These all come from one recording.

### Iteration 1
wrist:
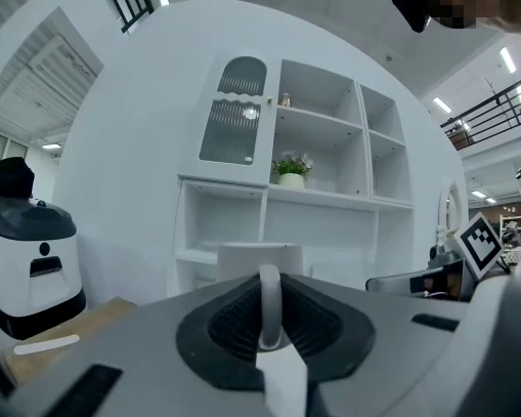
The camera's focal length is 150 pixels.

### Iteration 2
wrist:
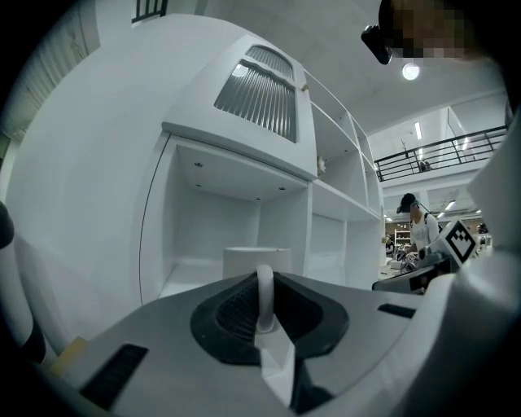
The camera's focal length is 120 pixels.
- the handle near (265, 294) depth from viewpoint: 9 cm
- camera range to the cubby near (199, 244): 35 cm
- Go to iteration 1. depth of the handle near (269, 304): 10 cm
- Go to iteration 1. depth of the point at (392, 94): 88 cm
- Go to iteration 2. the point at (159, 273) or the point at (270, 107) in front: the point at (159, 273)
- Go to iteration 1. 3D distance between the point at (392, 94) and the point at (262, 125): 141 cm
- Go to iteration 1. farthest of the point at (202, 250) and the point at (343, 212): the point at (343, 212)
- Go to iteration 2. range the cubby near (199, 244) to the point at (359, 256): 90 cm
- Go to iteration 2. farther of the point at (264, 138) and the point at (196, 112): the point at (264, 138)
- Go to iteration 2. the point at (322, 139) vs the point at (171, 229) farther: the point at (322, 139)
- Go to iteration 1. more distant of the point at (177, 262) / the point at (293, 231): the point at (293, 231)
